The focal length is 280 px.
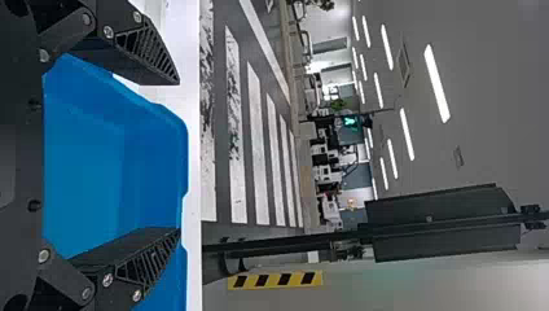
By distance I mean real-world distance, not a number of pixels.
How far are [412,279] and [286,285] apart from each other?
0.934 m

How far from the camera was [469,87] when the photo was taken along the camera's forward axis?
327.9cm

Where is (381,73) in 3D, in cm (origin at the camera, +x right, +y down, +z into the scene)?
(223.1, -176.3, 607.5)

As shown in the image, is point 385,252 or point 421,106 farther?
point 421,106

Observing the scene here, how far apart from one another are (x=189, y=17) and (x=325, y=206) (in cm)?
618.9

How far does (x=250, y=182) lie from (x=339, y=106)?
12.750ft

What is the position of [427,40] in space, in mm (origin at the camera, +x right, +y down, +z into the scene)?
(2227, -1694, 4153)

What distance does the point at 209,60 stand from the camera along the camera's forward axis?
2649mm

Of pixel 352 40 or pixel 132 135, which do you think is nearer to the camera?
pixel 132 135

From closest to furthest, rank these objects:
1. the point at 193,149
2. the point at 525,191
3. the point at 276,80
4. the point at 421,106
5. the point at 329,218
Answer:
1. the point at 193,149
2. the point at 525,191
3. the point at 421,106
4. the point at 276,80
5. the point at 329,218

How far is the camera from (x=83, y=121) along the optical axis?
359 mm

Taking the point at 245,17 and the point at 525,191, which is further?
the point at 245,17

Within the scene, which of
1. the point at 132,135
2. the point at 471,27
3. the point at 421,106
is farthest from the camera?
the point at 421,106

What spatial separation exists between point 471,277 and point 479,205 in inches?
31.61

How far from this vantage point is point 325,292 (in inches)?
84.26

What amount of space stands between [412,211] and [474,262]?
98.2cm

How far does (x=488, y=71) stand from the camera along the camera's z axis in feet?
9.618

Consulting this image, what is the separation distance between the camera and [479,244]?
1435mm

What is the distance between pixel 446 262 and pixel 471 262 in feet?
0.545

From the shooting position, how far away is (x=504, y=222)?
137.7cm

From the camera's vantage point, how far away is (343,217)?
250.91 inches

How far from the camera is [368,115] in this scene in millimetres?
6410

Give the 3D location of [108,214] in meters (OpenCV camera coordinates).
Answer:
(-0.228, 0.081, 0.374)
